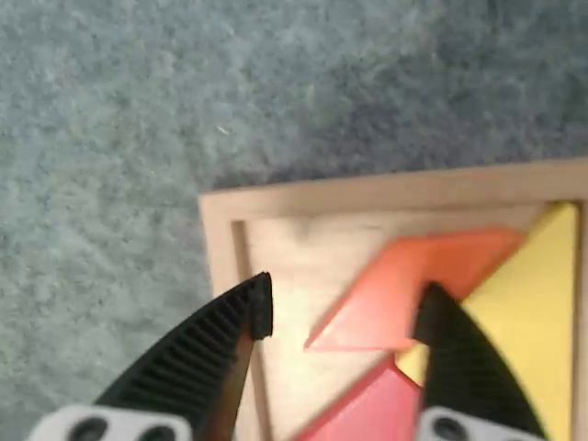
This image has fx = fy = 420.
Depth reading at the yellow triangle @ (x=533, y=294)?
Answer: 13.3 cm
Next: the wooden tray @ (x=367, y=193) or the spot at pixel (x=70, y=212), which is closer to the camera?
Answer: The wooden tray @ (x=367, y=193)
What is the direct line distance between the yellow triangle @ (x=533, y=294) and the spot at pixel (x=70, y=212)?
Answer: 18.5 cm
